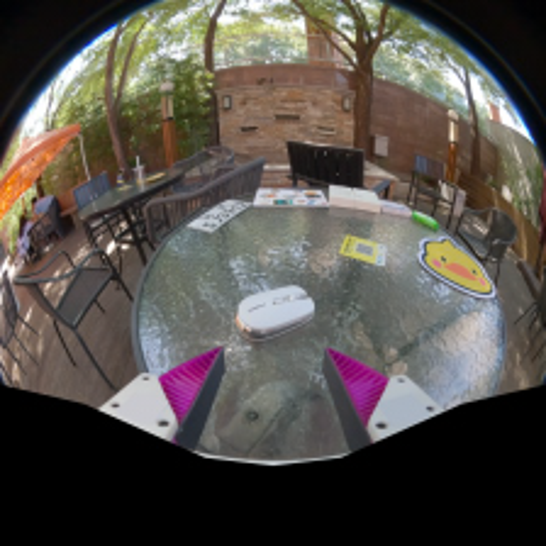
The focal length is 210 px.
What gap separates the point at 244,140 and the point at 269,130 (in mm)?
502

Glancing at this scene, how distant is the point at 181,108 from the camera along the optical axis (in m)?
2.501

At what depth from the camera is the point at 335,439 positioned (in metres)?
0.143

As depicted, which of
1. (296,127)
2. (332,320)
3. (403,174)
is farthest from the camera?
(403,174)

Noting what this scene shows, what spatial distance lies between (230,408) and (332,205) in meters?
0.535

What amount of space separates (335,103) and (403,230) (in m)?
4.014

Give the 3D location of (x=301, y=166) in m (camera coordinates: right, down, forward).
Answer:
(0.162, -0.618, 1.139)

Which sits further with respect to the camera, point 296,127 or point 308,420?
point 296,127

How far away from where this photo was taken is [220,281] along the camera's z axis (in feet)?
1.049

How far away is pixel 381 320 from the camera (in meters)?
0.253

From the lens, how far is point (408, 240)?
41.7 cm

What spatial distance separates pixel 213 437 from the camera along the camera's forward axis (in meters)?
0.146

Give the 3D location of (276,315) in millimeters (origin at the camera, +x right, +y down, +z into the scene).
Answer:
(4, 49, 240)

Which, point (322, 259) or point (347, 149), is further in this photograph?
point (347, 149)

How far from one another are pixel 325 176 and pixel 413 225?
71.9 cm

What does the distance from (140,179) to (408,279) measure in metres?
1.449

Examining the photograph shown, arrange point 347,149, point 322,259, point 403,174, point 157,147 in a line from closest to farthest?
point 322,259
point 347,149
point 157,147
point 403,174

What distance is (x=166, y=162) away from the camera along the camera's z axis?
2.796 metres

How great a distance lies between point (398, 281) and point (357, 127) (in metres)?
4.237

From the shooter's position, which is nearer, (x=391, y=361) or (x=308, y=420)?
(x=308, y=420)

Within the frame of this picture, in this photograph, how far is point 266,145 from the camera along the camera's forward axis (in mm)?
3542

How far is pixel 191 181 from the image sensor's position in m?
2.071

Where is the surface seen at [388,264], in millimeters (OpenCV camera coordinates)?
(209, -14, 347)
